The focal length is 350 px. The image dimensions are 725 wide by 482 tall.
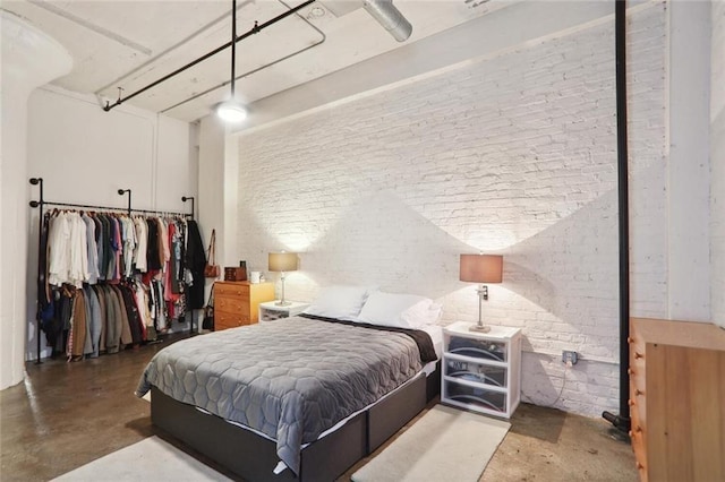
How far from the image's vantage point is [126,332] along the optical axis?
15.2 feet

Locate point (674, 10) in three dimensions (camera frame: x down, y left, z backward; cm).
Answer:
(-163, -221, -250)

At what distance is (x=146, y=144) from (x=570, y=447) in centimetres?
630

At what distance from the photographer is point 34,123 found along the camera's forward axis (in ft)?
14.2

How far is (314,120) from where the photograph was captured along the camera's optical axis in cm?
461

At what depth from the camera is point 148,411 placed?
115 inches

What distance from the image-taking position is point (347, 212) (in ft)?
14.0

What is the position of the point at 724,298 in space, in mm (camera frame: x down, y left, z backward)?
(347, -2194, -2146)

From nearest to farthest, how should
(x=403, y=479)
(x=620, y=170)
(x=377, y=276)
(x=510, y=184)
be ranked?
(x=403, y=479), (x=620, y=170), (x=510, y=184), (x=377, y=276)

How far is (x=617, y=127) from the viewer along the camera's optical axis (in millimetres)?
2656

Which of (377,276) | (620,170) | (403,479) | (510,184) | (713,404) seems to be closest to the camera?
(713,404)

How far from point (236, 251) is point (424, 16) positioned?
4080mm

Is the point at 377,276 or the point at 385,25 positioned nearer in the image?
the point at 385,25

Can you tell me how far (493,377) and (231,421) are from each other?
204cm

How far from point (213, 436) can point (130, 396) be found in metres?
1.55

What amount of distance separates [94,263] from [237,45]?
123 inches

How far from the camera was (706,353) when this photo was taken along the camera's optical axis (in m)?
1.66

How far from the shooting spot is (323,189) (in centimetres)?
450

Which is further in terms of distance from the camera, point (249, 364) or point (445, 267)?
point (445, 267)

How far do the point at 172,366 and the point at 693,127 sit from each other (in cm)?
397

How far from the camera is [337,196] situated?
4.37 metres

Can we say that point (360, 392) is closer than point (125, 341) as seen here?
Yes

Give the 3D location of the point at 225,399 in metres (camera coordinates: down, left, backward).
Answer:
(0.95, 0.81, -2.11)
